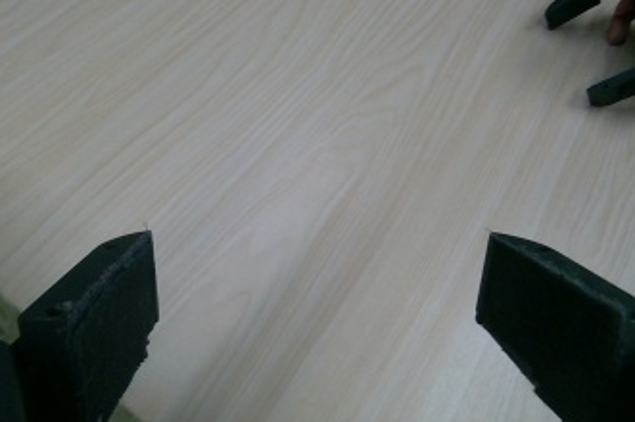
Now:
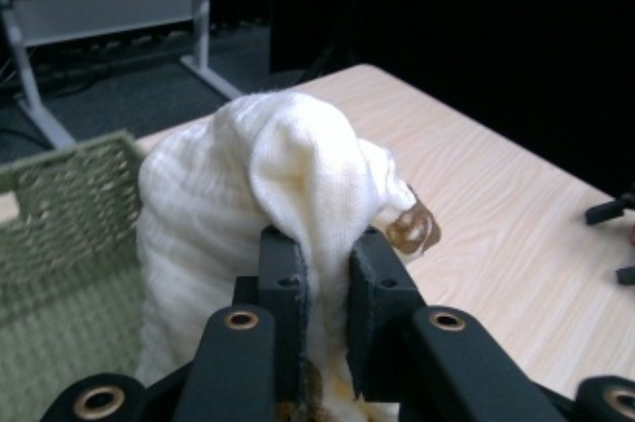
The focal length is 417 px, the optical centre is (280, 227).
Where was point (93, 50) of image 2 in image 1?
out of view
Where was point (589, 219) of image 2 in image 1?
[552, 20]
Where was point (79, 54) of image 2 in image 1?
out of view
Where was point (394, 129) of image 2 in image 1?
out of view
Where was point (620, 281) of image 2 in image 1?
[592, 102]
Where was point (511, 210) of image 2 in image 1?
[443, 30]
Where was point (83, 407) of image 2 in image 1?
on the gripper
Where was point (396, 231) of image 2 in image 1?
moved
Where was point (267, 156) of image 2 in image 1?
out of view
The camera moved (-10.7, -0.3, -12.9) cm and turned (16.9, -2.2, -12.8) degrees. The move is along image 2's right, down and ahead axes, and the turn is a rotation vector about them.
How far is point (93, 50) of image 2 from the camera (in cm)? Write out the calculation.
Match in image 1: out of view, so can't triangulate
Estimated depth ≈ 196.4 cm
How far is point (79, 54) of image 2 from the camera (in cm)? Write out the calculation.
Match in image 1: out of view, so can't triangulate
Estimated depth ≈ 191.4 cm
